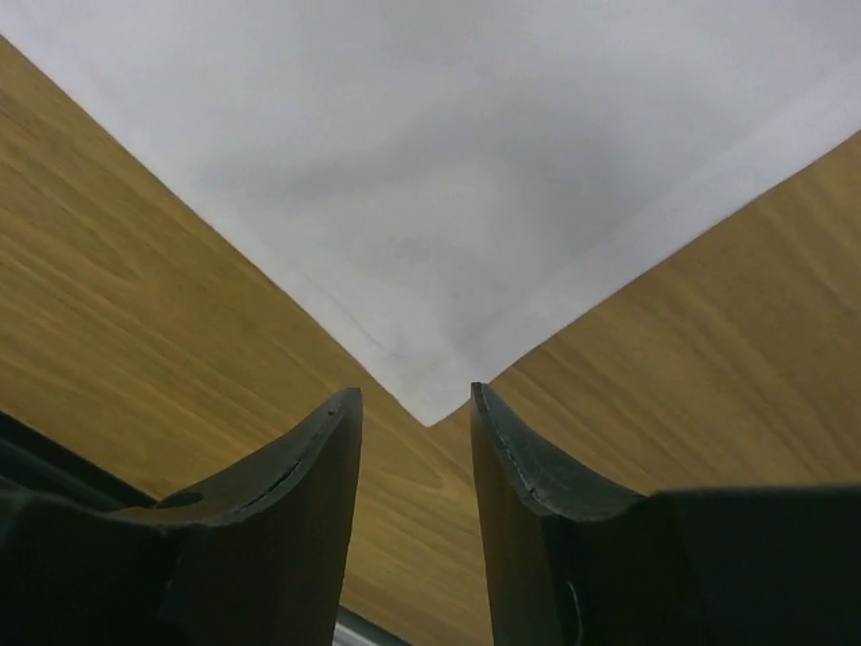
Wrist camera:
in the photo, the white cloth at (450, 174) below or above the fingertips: Above.
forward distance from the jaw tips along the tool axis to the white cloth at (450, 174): 0.06m.
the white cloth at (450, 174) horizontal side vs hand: Right.
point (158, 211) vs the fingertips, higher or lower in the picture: Higher.
